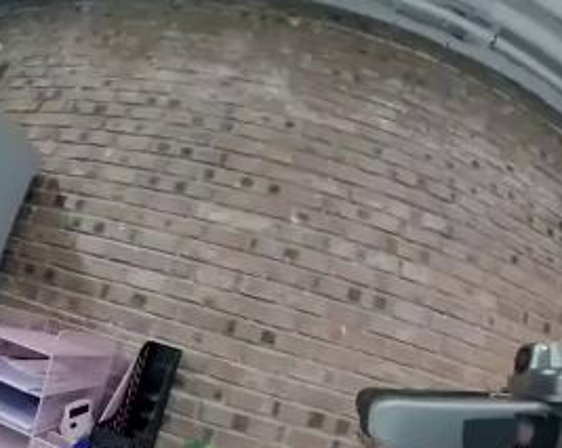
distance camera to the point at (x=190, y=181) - 92 cm
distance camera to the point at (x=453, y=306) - 91 cm
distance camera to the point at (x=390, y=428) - 14 cm
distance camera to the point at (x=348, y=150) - 105 cm
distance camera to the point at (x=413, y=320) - 87 cm
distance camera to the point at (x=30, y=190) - 84 cm
